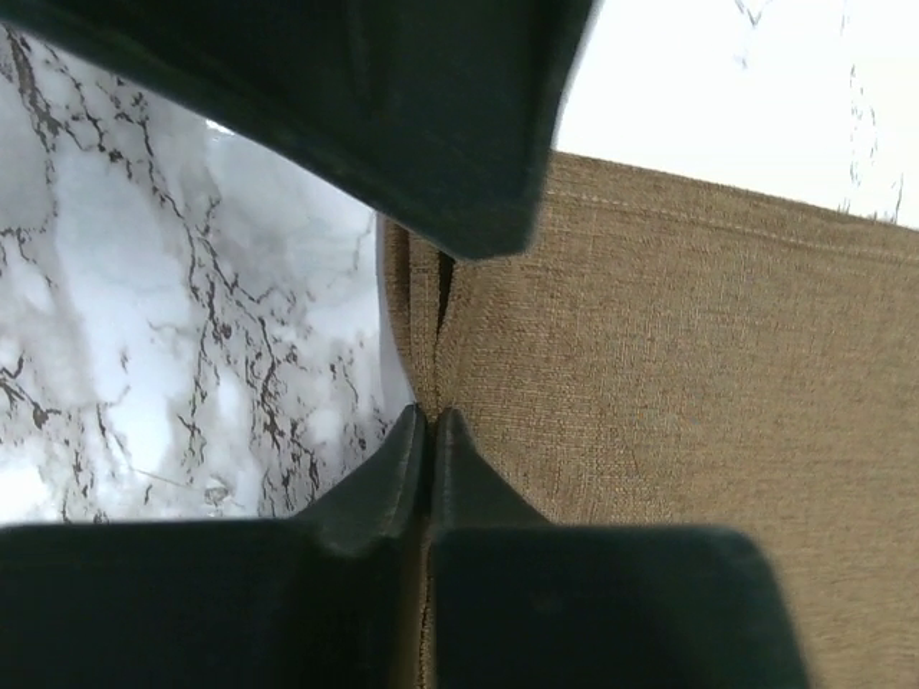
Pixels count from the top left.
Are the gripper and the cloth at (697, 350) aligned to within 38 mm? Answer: no
